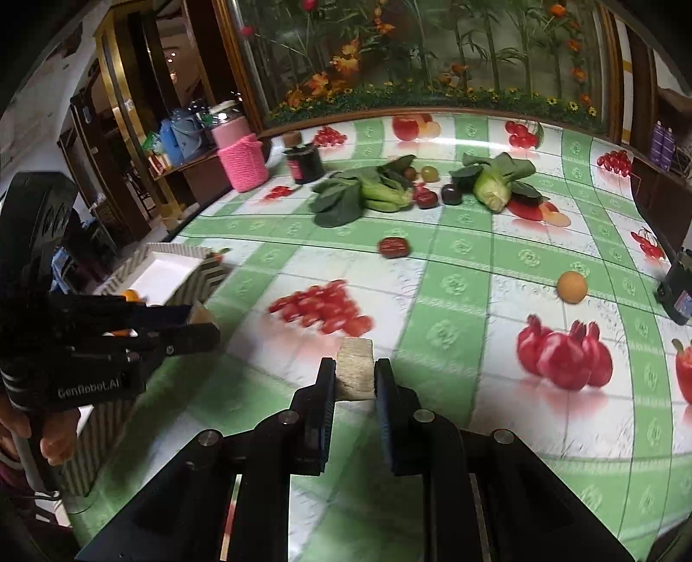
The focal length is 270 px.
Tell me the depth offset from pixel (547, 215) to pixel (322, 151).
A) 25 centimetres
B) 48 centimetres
A)

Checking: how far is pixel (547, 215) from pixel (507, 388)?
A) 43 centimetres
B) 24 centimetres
B)

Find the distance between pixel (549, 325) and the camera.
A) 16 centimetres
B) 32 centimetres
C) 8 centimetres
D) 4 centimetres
A)

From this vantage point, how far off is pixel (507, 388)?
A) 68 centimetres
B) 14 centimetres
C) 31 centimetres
B)

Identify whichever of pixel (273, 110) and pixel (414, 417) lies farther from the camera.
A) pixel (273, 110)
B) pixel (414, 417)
A)

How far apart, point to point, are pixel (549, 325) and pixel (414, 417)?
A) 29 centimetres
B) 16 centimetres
B)

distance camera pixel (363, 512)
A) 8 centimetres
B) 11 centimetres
B)

